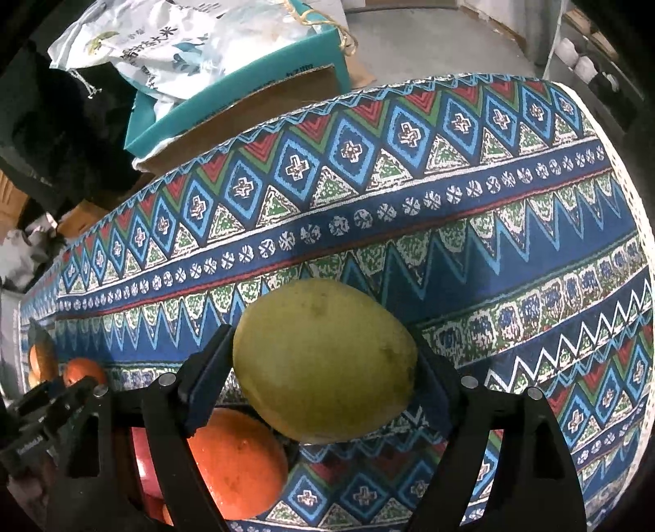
Pixel [367, 386] has a depth from the camera of 3.2 in.
As the crow flies, the large yellow-green mango at pixel [326, 360] to pixel [181, 280] is 5.1 in.
Out of pixel [365, 302] and pixel [346, 70], the one further from the camera is pixel [346, 70].
Checking pixel [181, 280] against the large yellow-green mango at pixel [326, 360], the one with less depth is the large yellow-green mango at pixel [326, 360].
The range from the camera to pixel [452, 125] is 4.8 in.
The distance from the camera to pixel [356, 166] is 5.4 in.
From the lens, pixel [145, 219] is about 6.7 in away.
